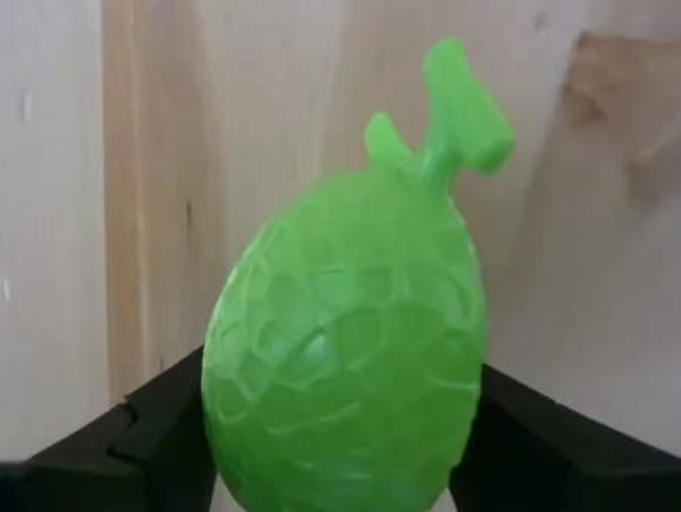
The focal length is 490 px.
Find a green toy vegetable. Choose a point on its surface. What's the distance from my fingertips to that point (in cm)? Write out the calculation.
Where the fingertips would meet: at (323, 363), depth ≈ 11.0 cm
Green toy vegetable: at (345, 335), depth ≈ 6.6 cm
Forward = object depth - fingertip depth = 6.6 - 11.0 = -4.4 cm
Right of the fingertips ≈ -0.1 cm
Down from the fingertips ≈ -1.1 cm
Total distance = √(forward² + right² + down²) = √((-4.4)² + (-0.1)² + (-1.1)²) = 4.5 cm
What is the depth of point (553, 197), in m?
0.106
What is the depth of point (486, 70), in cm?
9.6
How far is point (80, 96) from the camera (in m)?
0.101
